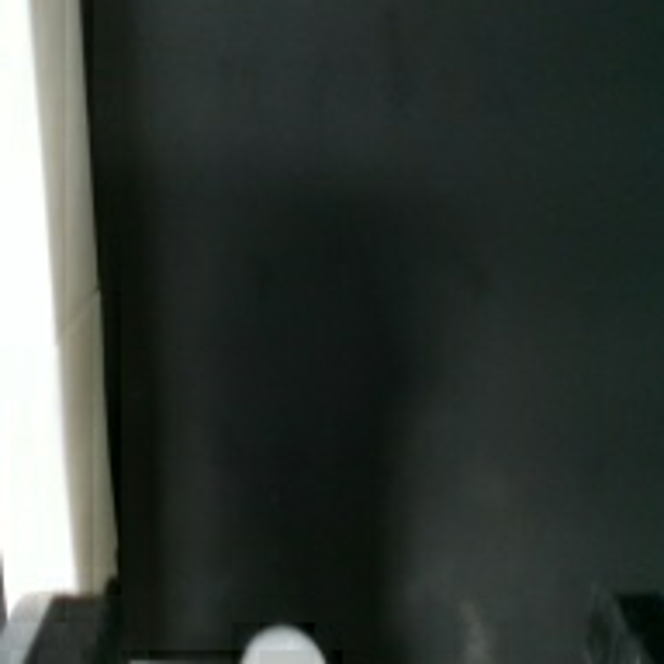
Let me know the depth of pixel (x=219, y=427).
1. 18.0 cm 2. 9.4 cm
1
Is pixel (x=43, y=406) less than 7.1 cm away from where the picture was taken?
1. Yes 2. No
2
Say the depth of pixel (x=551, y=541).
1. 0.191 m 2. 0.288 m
1
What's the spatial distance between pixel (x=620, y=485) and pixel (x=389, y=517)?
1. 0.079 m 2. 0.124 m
1
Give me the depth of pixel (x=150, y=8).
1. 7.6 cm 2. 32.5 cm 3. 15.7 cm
3
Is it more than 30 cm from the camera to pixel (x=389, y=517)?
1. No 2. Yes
1
